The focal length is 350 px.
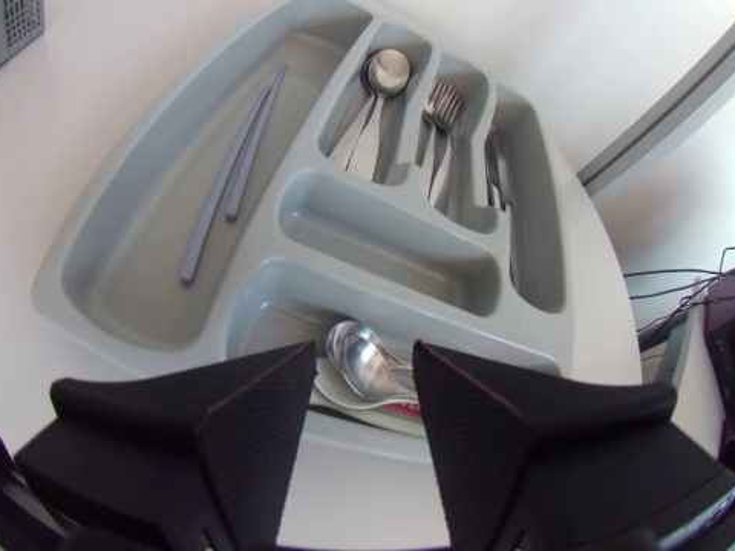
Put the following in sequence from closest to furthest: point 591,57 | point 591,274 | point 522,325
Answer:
point 522,325
point 591,274
point 591,57

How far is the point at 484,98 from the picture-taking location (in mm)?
288

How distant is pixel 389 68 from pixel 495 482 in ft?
1.087

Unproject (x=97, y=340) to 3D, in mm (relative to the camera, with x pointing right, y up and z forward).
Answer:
(-107, -27, 106)

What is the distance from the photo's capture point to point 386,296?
0.522 ft

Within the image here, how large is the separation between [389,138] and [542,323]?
177 mm

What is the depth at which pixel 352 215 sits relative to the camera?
18.2cm

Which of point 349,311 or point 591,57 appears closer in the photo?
point 349,311

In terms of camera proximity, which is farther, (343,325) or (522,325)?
(522,325)

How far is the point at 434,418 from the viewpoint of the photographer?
0.110m

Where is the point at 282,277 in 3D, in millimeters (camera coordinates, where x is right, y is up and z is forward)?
(-38, -1, 152)

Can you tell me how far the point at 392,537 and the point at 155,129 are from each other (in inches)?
9.71

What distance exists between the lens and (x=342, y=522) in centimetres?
14.0

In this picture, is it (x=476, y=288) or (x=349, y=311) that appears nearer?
(x=349, y=311)

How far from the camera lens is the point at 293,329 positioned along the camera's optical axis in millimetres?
169

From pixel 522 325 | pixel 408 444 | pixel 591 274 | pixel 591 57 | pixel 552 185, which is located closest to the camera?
pixel 408 444

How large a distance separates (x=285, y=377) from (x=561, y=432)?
0.076 meters

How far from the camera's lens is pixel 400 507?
0.506 feet

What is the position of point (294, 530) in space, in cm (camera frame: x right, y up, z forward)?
(-3.4, -12.1, 13.0)

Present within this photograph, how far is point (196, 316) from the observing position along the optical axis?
154mm

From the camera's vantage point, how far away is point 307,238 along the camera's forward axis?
18.3 centimetres

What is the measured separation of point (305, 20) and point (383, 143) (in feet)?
0.569

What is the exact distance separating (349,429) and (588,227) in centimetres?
39.3
